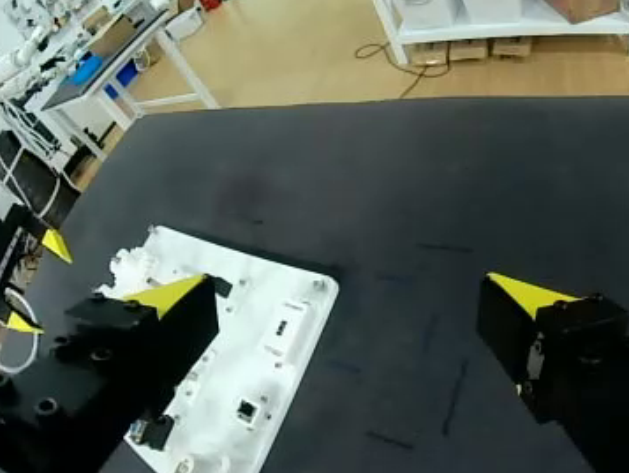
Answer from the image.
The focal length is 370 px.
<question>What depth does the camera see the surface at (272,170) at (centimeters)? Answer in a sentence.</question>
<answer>The estimated depth of the surface at (272,170) from the camera is 44.2 centimeters.</answer>
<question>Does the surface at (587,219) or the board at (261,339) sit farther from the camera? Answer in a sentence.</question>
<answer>Comparing how far the surface at (587,219) and the board at (261,339) are from the camera, the farther is the board at (261,339).</answer>
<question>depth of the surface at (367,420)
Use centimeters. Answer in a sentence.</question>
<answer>From the lens, the surface at (367,420) is about 25.5 centimeters away.</answer>
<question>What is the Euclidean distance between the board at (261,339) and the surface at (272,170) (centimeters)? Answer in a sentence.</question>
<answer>From the board at (261,339) to the surface at (272,170) it is 21.9 centimeters.</answer>
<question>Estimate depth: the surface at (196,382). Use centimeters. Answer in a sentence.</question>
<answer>The surface at (196,382) is at a depth of 32.7 centimeters.</answer>
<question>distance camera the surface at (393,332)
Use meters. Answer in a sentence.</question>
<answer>The surface at (393,332) is at a depth of 0.275 meters.</answer>
